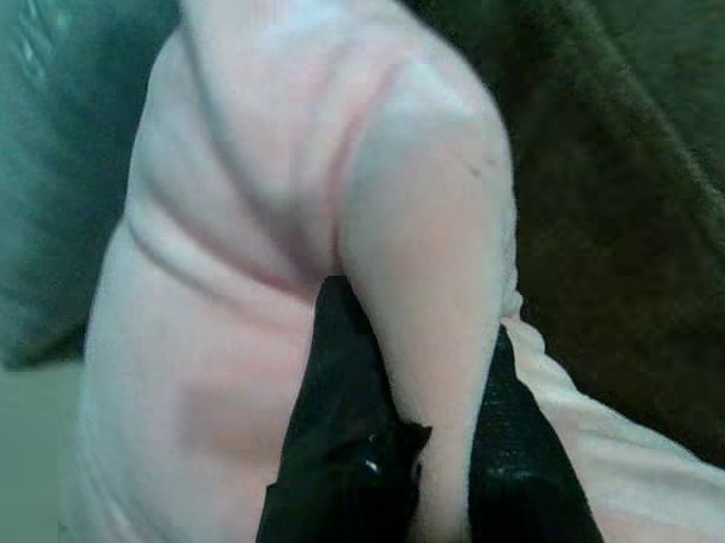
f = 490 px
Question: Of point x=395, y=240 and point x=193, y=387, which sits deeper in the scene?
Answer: point x=193, y=387

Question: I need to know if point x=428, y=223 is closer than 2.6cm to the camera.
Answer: No.

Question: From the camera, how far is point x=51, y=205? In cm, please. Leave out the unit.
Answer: 23.1

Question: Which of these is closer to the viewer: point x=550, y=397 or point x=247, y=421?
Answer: point x=247, y=421

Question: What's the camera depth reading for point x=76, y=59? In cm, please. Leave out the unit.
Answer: 18.0

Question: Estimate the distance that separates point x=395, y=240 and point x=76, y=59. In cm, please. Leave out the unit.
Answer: 17.4

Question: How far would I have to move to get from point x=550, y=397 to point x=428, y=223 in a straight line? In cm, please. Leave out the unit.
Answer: 8.4

